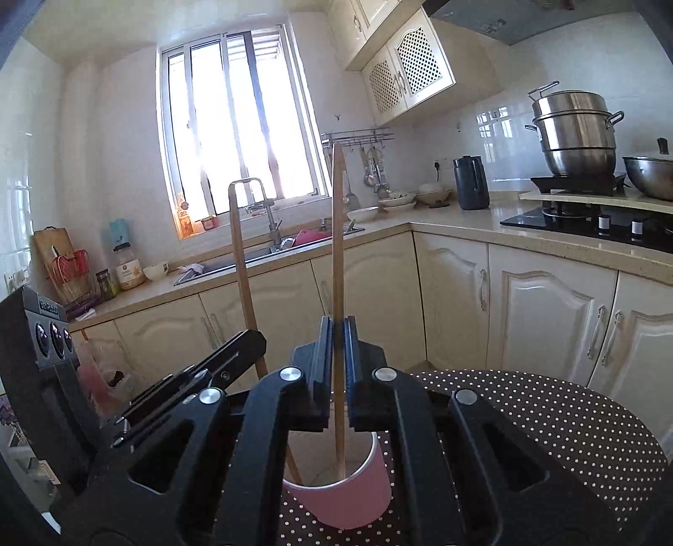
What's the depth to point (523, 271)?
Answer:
547 millimeters
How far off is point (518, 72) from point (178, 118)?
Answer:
1861 millimeters
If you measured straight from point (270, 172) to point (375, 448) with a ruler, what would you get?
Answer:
1533 millimeters
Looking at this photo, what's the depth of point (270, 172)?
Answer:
1459 millimeters
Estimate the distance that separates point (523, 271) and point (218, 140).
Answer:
1619 millimeters
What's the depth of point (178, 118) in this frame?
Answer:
1214 millimeters
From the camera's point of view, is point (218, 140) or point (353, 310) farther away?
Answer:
Point (218, 140)
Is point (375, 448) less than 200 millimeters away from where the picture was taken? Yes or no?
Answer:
Yes
